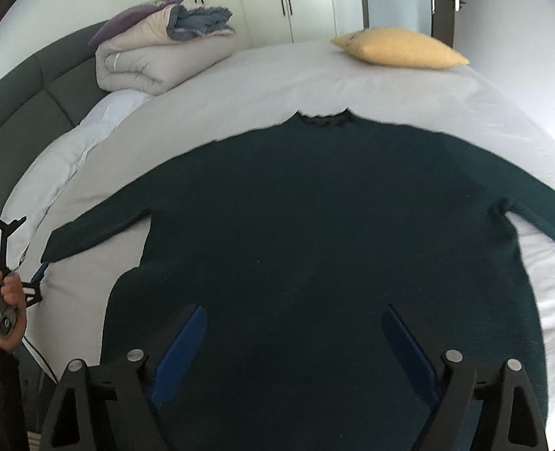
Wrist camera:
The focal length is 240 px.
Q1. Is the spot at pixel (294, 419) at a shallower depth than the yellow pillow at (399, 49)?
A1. yes

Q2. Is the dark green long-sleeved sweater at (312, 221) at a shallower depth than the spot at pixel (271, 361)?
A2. no

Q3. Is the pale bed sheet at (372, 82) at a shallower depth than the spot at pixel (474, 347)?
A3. no

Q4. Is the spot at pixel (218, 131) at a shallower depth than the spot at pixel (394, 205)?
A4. no

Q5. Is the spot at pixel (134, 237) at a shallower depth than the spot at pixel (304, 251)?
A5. no

